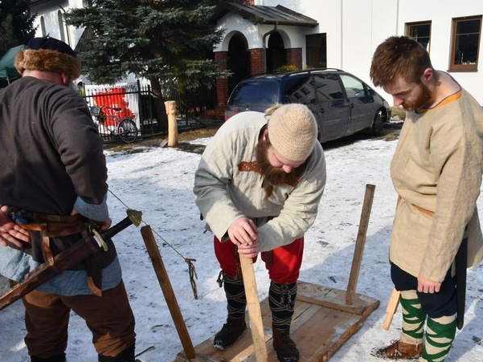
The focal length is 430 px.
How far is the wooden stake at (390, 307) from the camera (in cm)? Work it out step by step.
Opposite edges: (397, 291), (384, 330)
Real size ≈ 28.5 cm
Size in the image = √((397 − 384)² + (330 − 291)²) = 41 px
Distance from the camera = focal length × real size ÷ size in the image = 430 × 28.5 ÷ 41 = 298.9 cm
